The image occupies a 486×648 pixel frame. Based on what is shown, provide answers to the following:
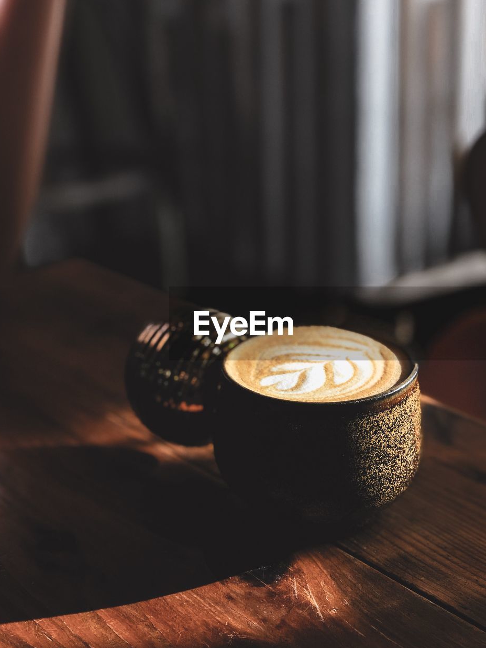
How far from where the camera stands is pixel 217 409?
349 millimetres

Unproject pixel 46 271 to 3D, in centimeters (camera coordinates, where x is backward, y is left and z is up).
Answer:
(-74, 20, 5)

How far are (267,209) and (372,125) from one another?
349mm

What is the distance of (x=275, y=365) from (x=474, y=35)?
152 centimetres

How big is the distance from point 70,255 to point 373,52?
83 centimetres

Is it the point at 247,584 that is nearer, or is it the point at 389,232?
the point at 247,584

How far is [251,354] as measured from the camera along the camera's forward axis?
1.21 feet

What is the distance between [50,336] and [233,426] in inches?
12.0

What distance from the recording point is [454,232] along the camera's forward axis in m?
1.82

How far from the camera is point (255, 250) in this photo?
1.90m

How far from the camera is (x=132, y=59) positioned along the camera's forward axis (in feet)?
6.14

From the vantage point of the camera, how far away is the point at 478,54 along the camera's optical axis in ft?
5.43

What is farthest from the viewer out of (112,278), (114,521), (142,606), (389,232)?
(389,232)

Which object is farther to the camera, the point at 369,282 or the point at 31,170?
the point at 369,282

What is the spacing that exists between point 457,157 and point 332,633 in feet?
2.44

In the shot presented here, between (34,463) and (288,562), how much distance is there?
0.16 meters

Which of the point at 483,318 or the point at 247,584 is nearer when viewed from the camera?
the point at 247,584

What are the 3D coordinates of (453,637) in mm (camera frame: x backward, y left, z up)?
(-293, -84, -125)

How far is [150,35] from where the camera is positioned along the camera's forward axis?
1.86 metres

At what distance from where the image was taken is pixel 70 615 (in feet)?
1.02

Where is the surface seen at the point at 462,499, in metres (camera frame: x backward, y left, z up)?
(-0.39, -0.12, -0.09)

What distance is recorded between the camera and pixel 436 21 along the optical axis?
1590 millimetres

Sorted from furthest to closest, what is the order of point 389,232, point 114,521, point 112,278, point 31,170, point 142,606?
point 389,232 → point 31,170 → point 112,278 → point 114,521 → point 142,606
